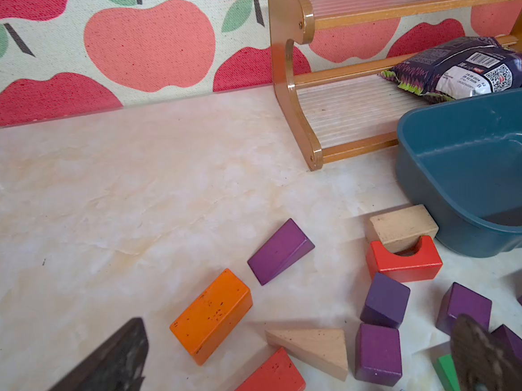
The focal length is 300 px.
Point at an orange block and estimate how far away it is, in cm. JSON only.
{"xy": [206, 322], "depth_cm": 23.0}
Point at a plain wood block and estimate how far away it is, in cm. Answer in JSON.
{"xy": [316, 346], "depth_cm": 21.8}
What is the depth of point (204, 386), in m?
0.228
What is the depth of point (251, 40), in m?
0.508
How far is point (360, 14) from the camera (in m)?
0.302
